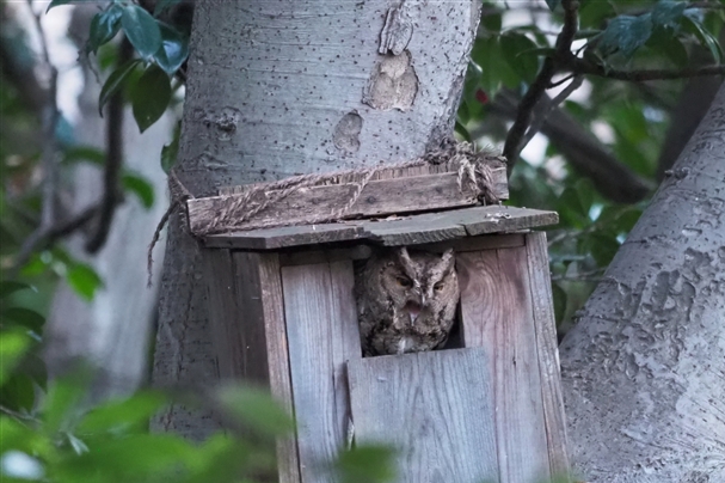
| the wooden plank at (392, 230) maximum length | 0.3 m |
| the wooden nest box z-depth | 1.5 m |
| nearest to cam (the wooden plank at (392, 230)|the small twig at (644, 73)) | the wooden plank |
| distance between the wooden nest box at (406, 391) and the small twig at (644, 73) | 0.6 m |
